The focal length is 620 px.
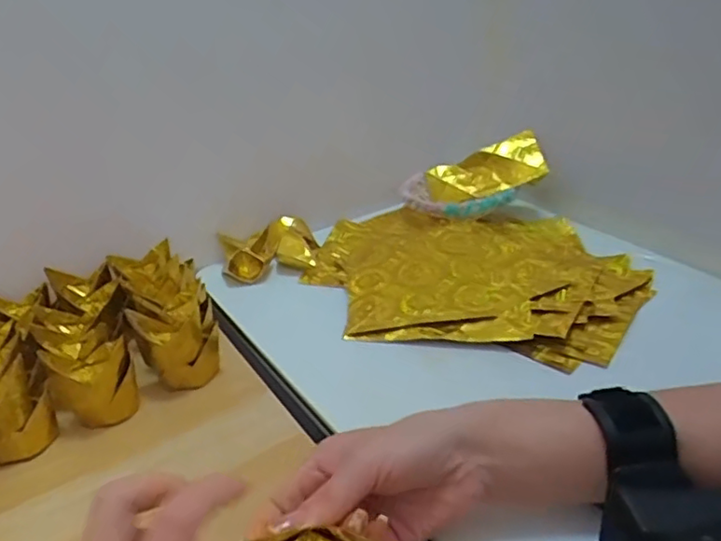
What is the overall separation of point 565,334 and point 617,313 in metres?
0.06

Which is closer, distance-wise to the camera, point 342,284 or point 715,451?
point 715,451

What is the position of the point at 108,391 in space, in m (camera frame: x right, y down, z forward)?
(-0.184, 0.089, 0.440)

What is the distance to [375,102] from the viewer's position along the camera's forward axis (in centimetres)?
62.9

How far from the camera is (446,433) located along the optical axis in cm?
33.0

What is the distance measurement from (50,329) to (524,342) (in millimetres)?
372

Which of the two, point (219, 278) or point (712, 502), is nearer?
point (712, 502)

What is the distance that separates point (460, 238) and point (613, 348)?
7.12 inches

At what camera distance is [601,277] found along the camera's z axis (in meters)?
0.56

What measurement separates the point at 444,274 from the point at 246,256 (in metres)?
0.20

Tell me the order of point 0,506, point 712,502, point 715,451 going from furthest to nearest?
point 0,506
point 715,451
point 712,502

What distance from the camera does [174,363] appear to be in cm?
46.6

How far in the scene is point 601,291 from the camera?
1.791ft

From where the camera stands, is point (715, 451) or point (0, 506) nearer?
point (715, 451)

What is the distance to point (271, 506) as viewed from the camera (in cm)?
33.0

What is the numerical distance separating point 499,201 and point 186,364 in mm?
373

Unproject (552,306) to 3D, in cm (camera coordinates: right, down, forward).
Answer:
(15.6, 2.9, 51.8)

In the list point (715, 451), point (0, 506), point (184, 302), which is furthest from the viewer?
point (184, 302)

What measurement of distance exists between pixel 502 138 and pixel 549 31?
0.23m

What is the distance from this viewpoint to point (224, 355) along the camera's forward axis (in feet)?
1.68

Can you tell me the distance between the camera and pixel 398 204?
28.30 inches

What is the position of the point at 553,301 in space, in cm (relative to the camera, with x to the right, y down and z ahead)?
(15.8, 2.6, 52.1)

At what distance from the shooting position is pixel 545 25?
44.3cm
